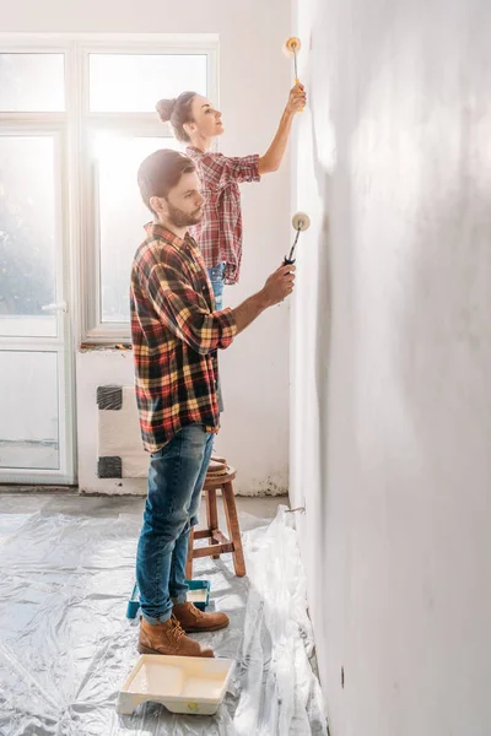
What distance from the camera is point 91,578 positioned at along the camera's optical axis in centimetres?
286

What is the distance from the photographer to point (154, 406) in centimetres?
209

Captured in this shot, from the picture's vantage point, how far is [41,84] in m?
3.99

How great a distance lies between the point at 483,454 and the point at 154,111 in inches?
144

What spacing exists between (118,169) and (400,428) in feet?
11.0

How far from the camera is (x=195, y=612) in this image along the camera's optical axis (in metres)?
2.43

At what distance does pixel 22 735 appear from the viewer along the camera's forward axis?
1854mm

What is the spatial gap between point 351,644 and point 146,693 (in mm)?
756

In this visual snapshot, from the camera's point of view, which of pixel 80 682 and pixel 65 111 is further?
pixel 65 111

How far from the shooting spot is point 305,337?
8.80 ft

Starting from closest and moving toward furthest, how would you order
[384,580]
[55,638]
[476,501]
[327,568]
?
1. [476,501]
2. [384,580]
3. [327,568]
4. [55,638]

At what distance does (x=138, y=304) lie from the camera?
6.91 ft

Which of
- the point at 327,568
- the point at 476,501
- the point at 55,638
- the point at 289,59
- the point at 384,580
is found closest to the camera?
the point at 476,501

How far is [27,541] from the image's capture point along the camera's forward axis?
326 cm

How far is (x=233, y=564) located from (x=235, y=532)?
0.18 m

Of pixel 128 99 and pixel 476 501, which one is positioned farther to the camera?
pixel 128 99

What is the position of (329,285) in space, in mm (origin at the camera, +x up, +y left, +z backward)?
(200, -203, -1857)

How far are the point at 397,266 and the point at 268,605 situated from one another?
1.82 meters

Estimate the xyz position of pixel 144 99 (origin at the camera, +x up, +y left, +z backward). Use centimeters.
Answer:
(138, 52, -396)

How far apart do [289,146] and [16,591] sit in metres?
2.35

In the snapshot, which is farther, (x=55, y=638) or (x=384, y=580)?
(x=55, y=638)

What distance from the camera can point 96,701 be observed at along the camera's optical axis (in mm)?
2018

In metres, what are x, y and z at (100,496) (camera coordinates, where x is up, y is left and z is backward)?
(-0.66, 0.75, -3.99)
